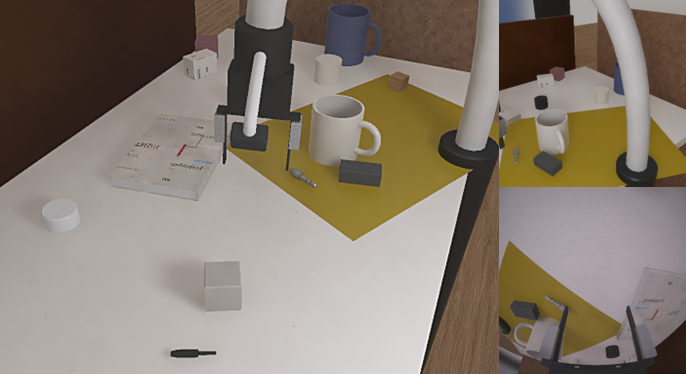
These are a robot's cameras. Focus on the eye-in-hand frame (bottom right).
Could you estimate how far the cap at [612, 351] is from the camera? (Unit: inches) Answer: 10.2 in
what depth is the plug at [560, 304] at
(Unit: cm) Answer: 17.8 cm
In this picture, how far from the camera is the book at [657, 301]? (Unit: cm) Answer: 16.3 cm
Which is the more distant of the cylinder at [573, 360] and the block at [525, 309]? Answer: the cylinder
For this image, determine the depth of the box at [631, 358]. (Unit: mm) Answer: 338 mm
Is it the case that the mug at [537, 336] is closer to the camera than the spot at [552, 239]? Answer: no
